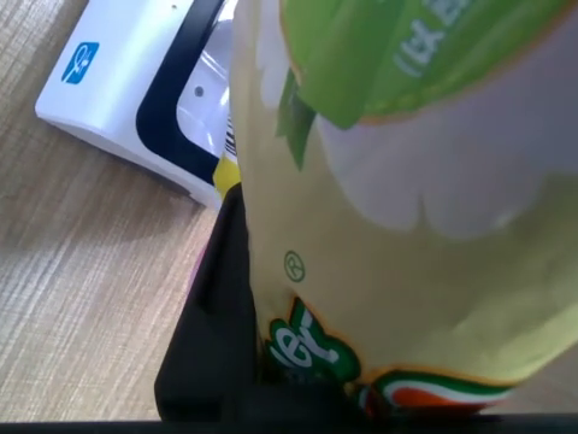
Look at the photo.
[request] Does the surface at (87, 144) fall at a range of less than 6 cm from the camera? (yes/no)
[reply] No.
[request] Less than 7 cm from the camera: is that where the surface at (102, 154) is? (yes/no)
[reply] No.
[request] From where this photo was taken, how far away is the surface at (198, 210)? A rough figure will do.
[reply] That's 21 cm.
[request] Measure how far the surface at (87, 144) and the surface at (74, 30) are from each other. A rough figure will do.
[reply] Roughly 4 cm.
[request] How far back from the lens is the surface at (52, 65)? A rough figure will do.
[reply] I'd estimate 13 cm.
[request] What is the true 3D distance from the surface at (57, 122) to the surface at (102, 154)? A rough figure will do.
[reply] Around 3 cm.
